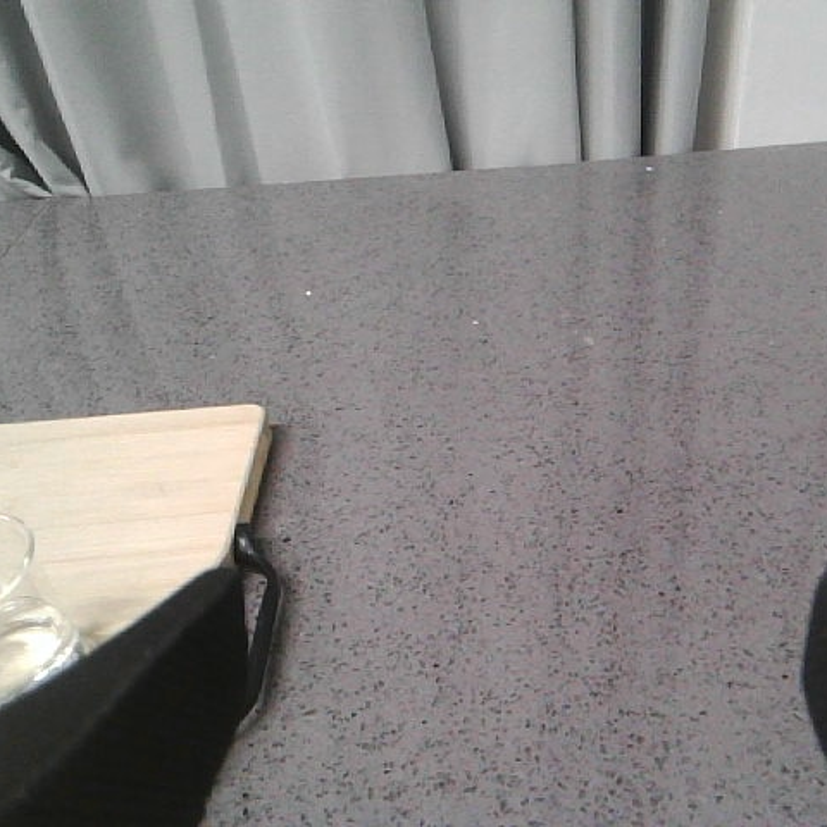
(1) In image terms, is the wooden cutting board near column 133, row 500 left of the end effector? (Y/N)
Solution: Y
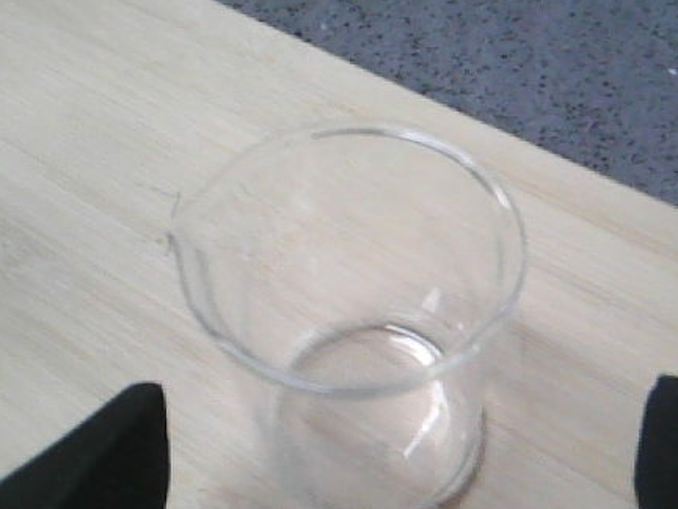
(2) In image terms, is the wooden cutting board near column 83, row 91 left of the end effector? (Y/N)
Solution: Y
